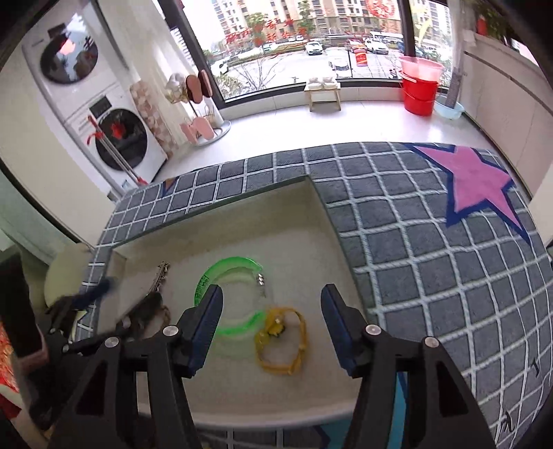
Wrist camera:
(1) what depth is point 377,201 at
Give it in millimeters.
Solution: Somewhere near 210 mm.
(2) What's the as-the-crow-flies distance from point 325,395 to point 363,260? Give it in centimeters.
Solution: roughly 12.2 cm
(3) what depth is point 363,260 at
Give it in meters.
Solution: I'd say 0.181 m.
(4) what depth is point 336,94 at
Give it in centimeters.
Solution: Roughly 131.5 cm from the viewpoint.
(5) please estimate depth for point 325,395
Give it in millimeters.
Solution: Maybe 125 mm.
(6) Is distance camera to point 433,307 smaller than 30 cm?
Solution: yep
